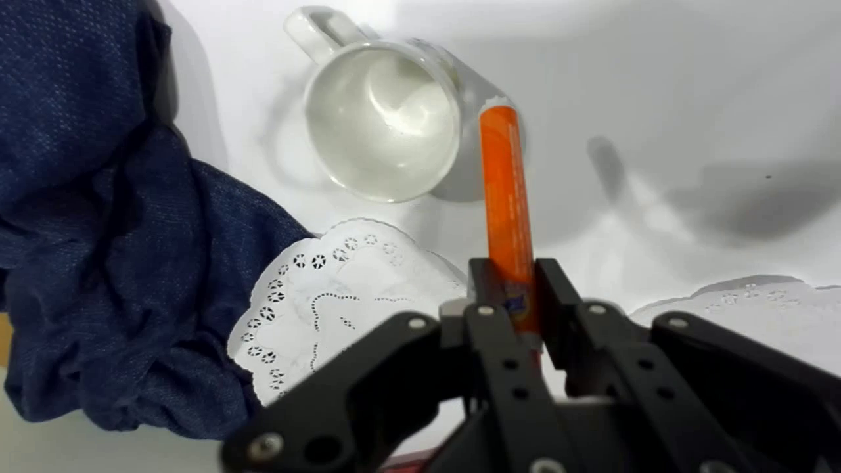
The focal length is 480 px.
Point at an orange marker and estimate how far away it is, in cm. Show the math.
Pixel: (506, 202)
Opposite edges: (487, 232), (530, 228)
Apparent size = √((530 − 487)² + (232 − 228)²) = 43 px
True size ≈ 1.6 cm
Distance = focal length × true size / apparent size = 480 × 1.6 / 43 = 17.9 cm
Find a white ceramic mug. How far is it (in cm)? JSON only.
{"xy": [381, 97], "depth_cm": 35.1}
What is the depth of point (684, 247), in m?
0.377
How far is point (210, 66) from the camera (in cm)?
37.7
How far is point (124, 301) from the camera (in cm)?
42.6
